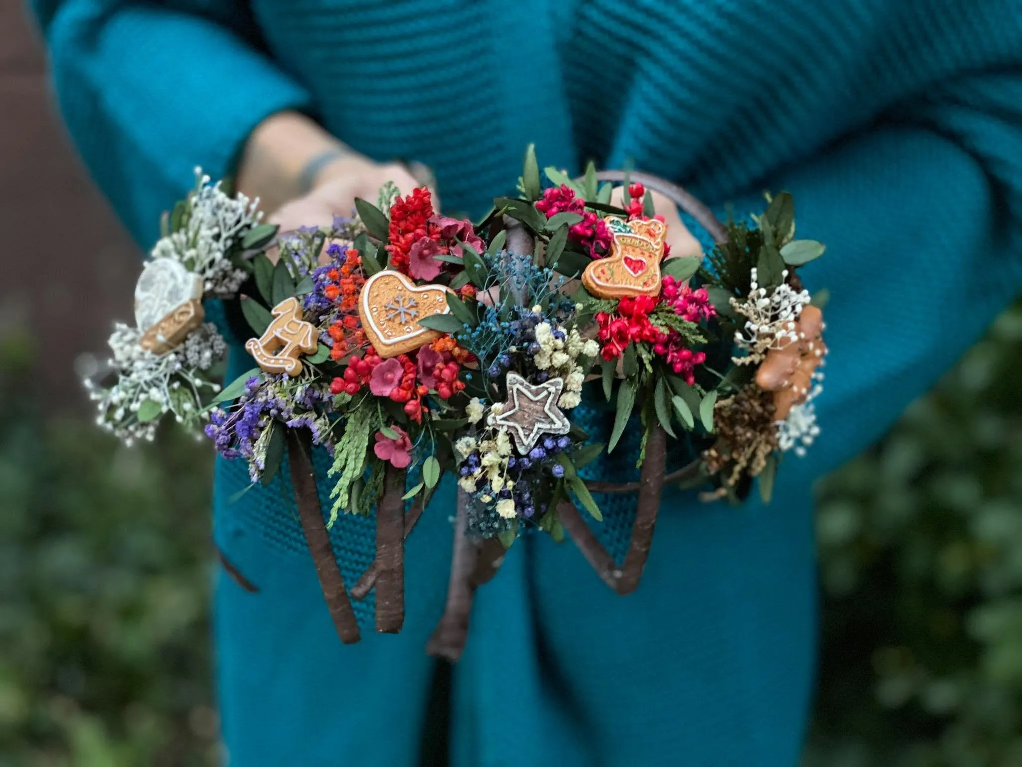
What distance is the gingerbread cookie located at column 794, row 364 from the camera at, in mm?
815 mm

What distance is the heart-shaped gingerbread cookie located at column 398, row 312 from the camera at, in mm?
719 mm

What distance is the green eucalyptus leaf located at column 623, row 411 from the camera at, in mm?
746 mm

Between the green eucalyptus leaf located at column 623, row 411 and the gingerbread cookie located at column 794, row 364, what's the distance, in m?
0.127 m

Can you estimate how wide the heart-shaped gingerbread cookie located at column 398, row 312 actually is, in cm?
4.6 cm

